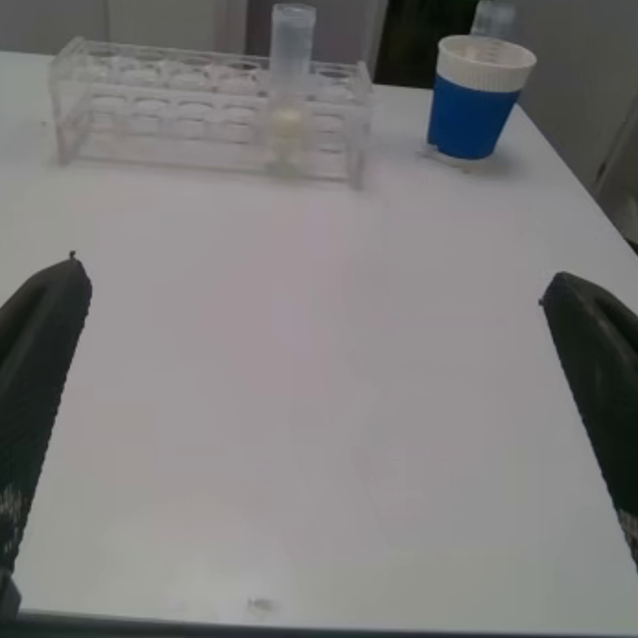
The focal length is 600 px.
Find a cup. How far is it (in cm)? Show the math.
Position in the image: (485, 65)
Opposite edges: (473, 159), (489, 37)
Size in pixels = √((489 - 473)² + (159 - 37)²) = 123 px
Real size ≈ 9.8 cm
Depth = focal length × real size / size in pixels = 600 × 9.8 / 123 = 47.8 cm
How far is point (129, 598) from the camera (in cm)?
22.1
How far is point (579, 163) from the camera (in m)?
1.567
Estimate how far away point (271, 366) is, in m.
0.319
